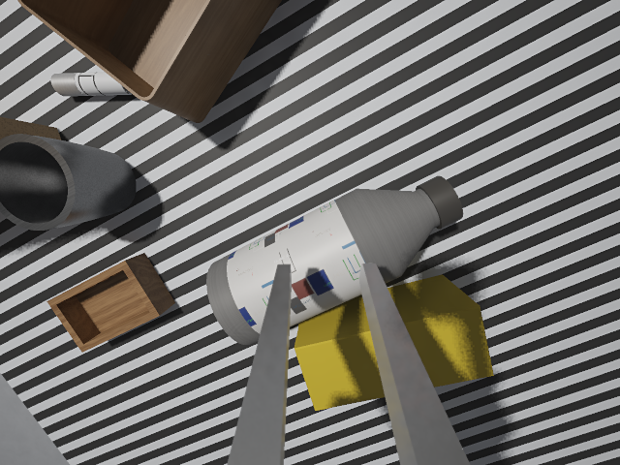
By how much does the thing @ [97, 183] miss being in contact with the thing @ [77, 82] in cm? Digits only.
3.6
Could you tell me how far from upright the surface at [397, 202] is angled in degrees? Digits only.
40
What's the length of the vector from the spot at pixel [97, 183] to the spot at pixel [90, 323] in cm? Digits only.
13.1
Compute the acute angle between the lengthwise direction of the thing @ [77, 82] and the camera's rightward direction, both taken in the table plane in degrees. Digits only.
0
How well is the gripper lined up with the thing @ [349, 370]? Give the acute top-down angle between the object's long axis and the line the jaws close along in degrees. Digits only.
16
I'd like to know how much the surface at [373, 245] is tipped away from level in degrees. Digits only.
4
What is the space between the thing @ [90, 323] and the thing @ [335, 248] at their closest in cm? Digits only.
6.4
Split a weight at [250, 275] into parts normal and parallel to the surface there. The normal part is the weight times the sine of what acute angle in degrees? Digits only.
58
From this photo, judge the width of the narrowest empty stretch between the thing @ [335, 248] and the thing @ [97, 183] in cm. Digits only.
8.1
